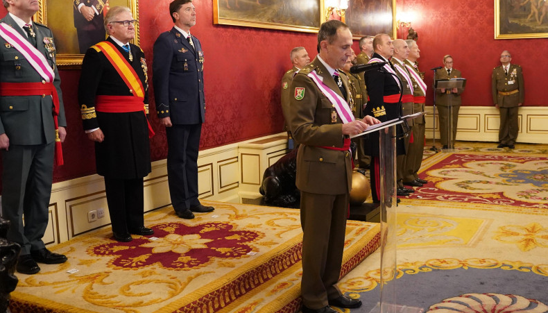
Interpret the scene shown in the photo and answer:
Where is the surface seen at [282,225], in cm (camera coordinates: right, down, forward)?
(6, 51, 445)

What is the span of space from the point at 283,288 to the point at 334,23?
4.94 ft

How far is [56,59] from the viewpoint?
13.3ft

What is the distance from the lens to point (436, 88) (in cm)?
981

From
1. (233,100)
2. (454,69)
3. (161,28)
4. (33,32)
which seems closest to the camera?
(33,32)

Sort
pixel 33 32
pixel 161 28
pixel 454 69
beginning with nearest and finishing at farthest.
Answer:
pixel 33 32 → pixel 161 28 → pixel 454 69

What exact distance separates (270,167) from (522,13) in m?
6.75

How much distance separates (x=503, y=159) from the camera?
8.51 m

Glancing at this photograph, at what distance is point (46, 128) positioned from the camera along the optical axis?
3.49 metres

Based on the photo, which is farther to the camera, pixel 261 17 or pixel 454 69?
pixel 454 69

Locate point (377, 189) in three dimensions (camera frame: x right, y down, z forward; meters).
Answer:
(0.92, 0.30, 5.38)

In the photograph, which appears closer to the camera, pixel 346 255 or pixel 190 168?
pixel 346 255

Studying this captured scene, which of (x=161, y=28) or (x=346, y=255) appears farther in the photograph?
(x=161, y=28)

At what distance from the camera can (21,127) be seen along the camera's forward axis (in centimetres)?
341

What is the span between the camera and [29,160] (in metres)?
3.49

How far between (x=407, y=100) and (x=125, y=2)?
9.35 ft

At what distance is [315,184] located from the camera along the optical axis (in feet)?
9.67

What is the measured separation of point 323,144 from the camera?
286 centimetres

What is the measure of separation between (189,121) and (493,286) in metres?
2.51

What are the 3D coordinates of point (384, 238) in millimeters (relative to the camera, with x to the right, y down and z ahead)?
(545, 403, 2968)

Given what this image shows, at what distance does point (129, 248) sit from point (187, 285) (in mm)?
852

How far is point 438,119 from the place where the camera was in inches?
412

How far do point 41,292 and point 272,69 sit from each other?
13.8 feet
